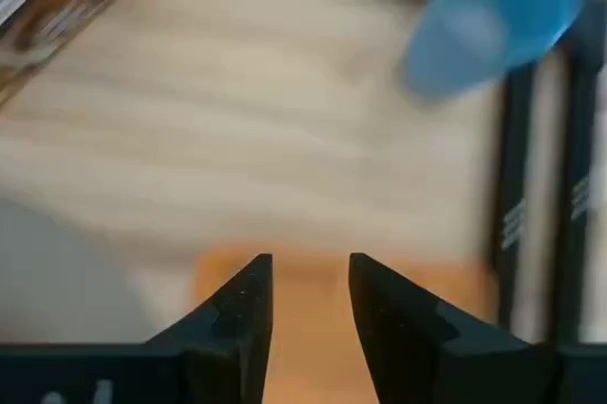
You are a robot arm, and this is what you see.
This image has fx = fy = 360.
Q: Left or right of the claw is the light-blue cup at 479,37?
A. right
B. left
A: A. right
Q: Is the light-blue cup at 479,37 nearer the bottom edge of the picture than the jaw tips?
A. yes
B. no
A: B. no
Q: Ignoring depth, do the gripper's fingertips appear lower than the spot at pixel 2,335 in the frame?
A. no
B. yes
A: A. no
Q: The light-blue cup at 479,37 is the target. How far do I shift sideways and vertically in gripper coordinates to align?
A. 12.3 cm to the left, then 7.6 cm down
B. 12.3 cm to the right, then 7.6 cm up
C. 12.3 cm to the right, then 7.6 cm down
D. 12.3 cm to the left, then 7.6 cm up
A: B. 12.3 cm to the right, then 7.6 cm up
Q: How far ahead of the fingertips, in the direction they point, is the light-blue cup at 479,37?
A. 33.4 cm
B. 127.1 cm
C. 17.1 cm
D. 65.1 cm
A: C. 17.1 cm
